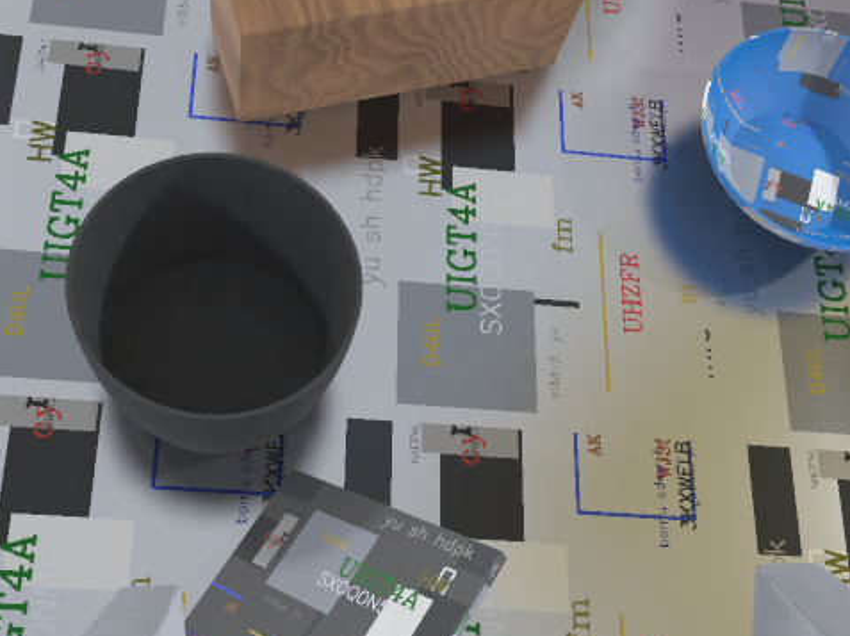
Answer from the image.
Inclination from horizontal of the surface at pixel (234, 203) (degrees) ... 84
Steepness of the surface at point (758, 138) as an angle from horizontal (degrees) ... 0
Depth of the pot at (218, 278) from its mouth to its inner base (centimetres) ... 6.5
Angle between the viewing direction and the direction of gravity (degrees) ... 26
